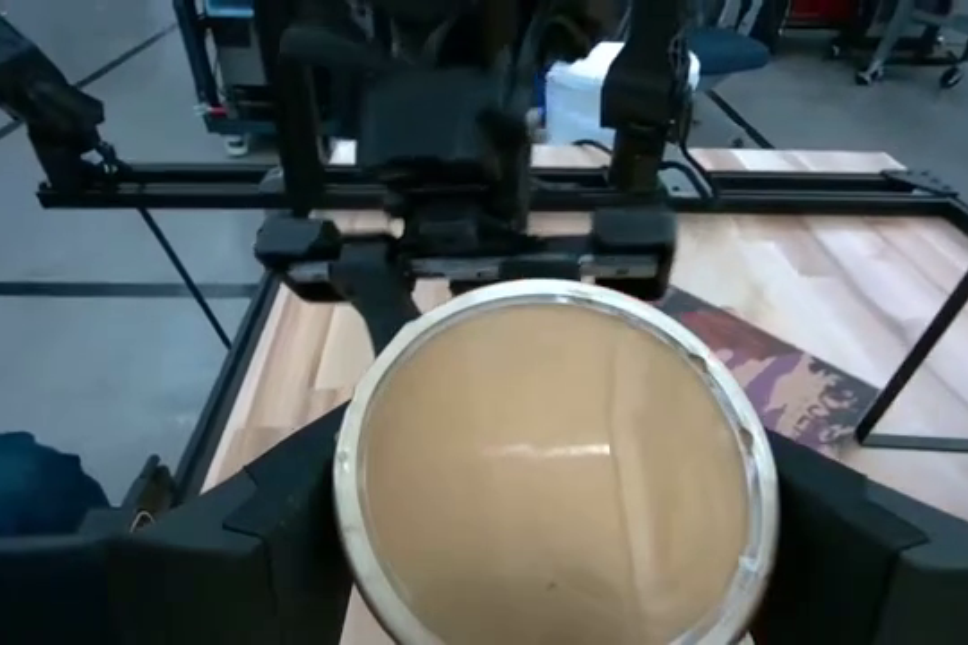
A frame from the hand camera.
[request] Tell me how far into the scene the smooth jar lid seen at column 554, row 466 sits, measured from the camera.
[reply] roughly 7.9 centimeters
